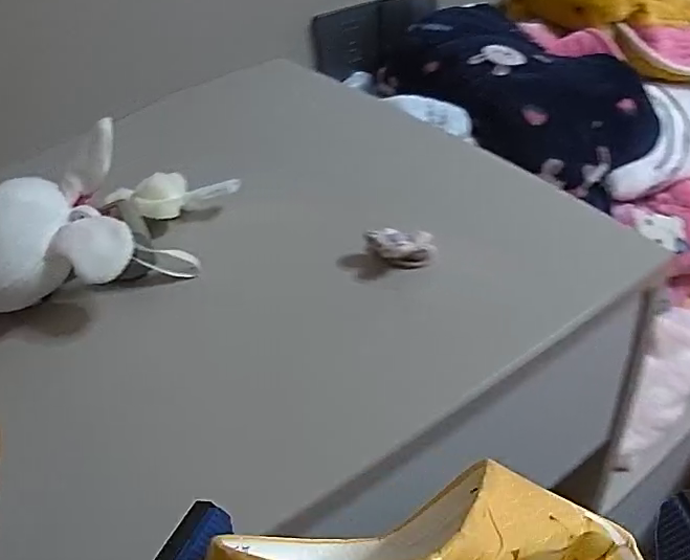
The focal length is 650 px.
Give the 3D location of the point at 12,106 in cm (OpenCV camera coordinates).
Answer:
(-33.0, -17.3, 55.4)

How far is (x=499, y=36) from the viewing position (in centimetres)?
63.4

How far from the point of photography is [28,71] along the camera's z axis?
21.53 inches

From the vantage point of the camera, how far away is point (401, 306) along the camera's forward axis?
34.6cm

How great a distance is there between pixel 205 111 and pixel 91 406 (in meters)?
0.36

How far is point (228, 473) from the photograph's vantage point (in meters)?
0.28

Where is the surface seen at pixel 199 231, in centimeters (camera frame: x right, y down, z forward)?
(-10.0, -3.4, 43.2)

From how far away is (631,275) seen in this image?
0.34m

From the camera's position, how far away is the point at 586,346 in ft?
1.13

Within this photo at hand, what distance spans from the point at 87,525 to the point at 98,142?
0.705 feet

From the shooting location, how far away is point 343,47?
28.31 inches

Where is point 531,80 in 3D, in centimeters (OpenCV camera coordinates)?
(17.0, -19.2, 56.9)

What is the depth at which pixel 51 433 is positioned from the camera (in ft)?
1.01

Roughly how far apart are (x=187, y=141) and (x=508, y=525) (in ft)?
1.70

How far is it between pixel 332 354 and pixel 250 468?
7.5 cm

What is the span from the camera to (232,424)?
0.979ft

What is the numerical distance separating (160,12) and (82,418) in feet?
1.45

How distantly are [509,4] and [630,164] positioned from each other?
31.5 cm

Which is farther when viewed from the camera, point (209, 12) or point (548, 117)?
point (209, 12)

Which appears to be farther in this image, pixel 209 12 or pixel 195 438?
pixel 209 12

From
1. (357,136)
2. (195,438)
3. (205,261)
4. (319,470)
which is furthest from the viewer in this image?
(357,136)

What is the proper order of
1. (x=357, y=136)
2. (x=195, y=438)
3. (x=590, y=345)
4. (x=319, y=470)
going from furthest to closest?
(x=357, y=136) → (x=590, y=345) → (x=195, y=438) → (x=319, y=470)

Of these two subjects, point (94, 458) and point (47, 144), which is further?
point (47, 144)
